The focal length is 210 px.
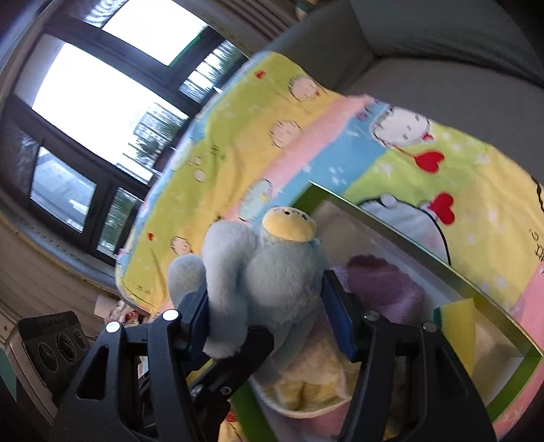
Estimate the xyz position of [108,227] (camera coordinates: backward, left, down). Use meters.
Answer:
(-1.142, 1.165, 0.033)

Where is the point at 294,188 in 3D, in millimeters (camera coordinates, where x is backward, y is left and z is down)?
(-362, -37, -61)

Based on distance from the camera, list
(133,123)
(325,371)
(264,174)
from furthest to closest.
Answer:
(133,123), (264,174), (325,371)

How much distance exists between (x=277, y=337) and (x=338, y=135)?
34.8 centimetres

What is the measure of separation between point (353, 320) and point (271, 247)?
0.055 metres

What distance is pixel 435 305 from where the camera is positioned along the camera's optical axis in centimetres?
13.0

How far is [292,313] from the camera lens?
0.333 ft

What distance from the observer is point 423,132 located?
21.5cm

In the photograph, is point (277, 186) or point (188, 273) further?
point (277, 186)

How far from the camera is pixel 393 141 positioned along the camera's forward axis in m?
0.250

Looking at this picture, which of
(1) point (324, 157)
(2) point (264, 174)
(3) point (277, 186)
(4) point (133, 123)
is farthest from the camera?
(4) point (133, 123)

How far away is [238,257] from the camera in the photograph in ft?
0.327

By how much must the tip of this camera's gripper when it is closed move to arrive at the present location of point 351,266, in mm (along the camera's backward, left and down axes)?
(-73, -80, 9)

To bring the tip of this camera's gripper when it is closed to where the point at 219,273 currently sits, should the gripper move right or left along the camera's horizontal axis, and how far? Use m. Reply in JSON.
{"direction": "left", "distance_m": 0.026}

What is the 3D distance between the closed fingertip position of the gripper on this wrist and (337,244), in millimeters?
135

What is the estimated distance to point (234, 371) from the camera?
8.0cm

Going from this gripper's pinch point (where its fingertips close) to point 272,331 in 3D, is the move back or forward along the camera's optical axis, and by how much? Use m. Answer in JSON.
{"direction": "back", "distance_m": 0.030}

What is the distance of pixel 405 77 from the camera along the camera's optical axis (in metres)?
0.293

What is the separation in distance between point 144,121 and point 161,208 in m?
0.845

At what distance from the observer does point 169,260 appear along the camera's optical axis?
0.605 m

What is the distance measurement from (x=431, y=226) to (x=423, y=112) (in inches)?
7.97

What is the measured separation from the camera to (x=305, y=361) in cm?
12.4

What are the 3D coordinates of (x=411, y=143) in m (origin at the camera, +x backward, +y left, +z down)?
(-0.225, -0.189, -0.108)

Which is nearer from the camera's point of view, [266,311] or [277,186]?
[266,311]

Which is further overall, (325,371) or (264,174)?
(264,174)

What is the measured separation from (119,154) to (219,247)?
4.498 ft

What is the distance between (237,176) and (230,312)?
1.473 ft
